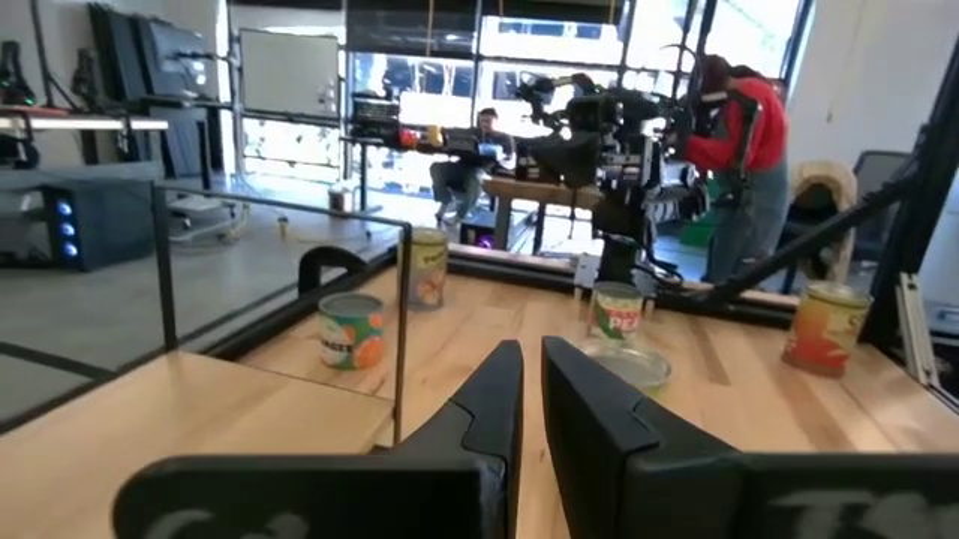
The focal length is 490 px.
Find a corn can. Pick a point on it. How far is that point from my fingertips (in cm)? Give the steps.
Where the fingertips would meet: pixel (529, 359), depth ≈ 11.0 cm
Corn can: pixel (833, 306), depth ≈ 53.6 cm
Ahead = object depth − fingertip depth = 53.6 − 11.0 = 42.6 cm
Right of the fingertips ≈ 38.0 cm
Down from the fingertips ≈ 1.7 cm
Distance = √(ahead² + right² + down²) = √(42.6² + 38.0² + 1.7²) = 57.1 cm
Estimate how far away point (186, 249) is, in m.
3.364
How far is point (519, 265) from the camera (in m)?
0.819
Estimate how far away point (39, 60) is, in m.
3.132
